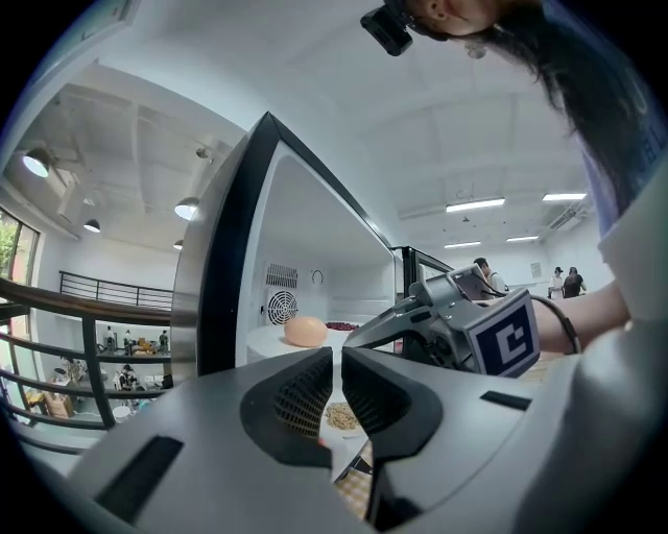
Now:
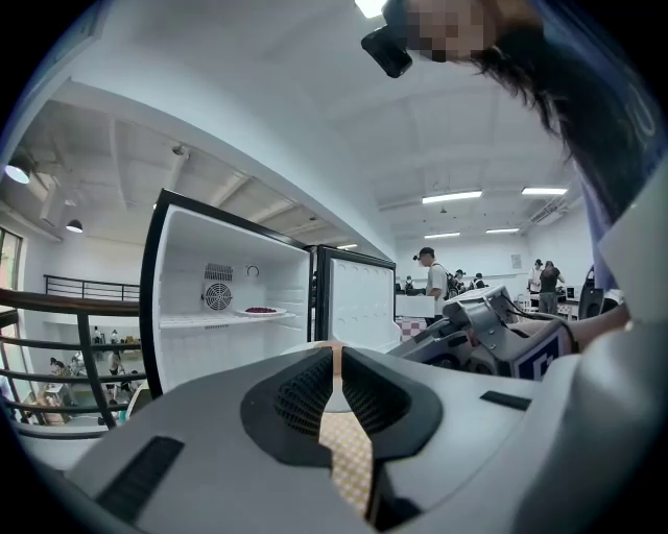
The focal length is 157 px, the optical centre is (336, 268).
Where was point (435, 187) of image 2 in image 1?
[459, 195]
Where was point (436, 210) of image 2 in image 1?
[458, 218]
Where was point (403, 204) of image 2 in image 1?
[424, 213]
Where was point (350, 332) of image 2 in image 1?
hidden
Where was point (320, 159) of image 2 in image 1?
[348, 166]
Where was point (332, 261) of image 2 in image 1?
[420, 266]
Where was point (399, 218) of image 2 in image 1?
[419, 228]
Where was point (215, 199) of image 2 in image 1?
hidden
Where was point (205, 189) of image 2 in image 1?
hidden
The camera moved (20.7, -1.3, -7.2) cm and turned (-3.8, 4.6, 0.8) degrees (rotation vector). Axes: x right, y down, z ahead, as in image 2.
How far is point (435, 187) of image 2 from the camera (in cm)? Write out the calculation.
In image 1: (459, 195)
Lens distortion: too large to triangulate
Estimated depth ~ 329.0 cm
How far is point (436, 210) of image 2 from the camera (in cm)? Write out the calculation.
In image 1: (458, 218)
Lens distortion: too large to triangulate
Estimated depth ~ 412.4 cm
